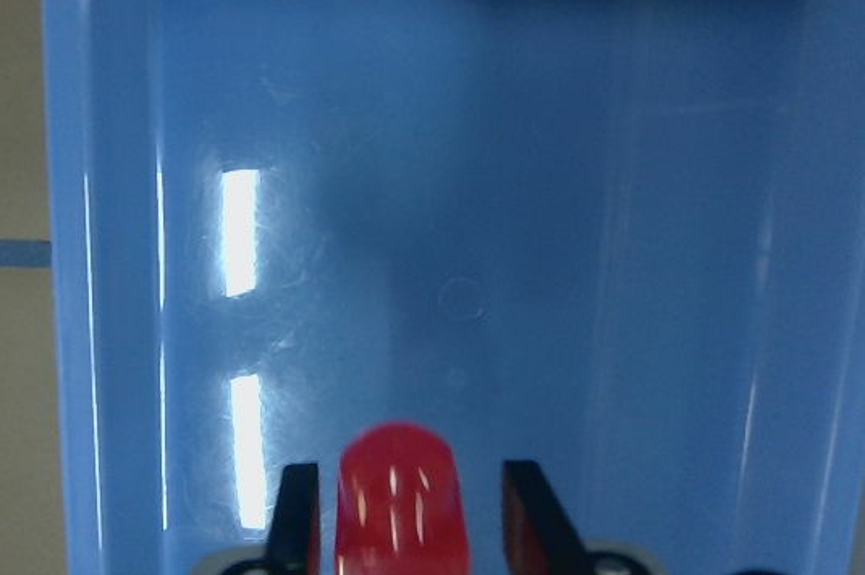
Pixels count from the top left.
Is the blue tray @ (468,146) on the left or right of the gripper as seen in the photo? right
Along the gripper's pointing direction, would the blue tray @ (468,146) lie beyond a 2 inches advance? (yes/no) Yes.
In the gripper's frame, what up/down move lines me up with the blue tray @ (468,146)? Up by 3.0 inches.
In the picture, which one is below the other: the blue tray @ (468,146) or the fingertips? The fingertips.
